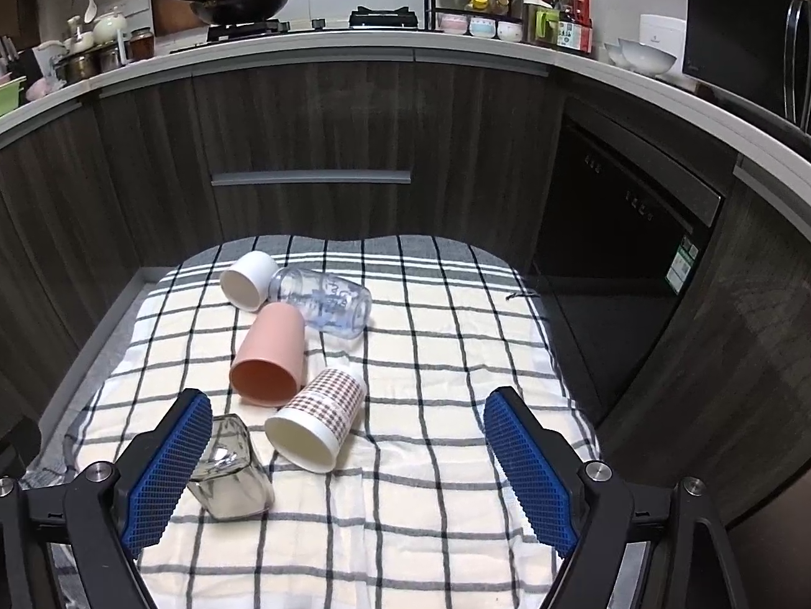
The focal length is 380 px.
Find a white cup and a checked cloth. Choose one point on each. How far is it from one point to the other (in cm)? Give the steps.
White cup: at (249, 281), depth ≈ 49.4 cm
Checked cloth: at (404, 483), depth ≈ 32.7 cm
Difference across the image ≈ 26.7 cm
Depth difference = 49.4 - 32.7 = 16.7 cm
Total distance = sqrt(difference across the image^2 + depth difference^2) = sqrt(26.7^2 + 16.7^2) = 31.5 cm
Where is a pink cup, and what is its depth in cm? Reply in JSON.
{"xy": [271, 356], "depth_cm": 36.9}
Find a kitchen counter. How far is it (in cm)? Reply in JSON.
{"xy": [342, 41], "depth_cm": 80.4}
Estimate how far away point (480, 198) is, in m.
1.064
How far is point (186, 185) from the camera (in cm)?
111.6
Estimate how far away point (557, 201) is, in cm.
93.0
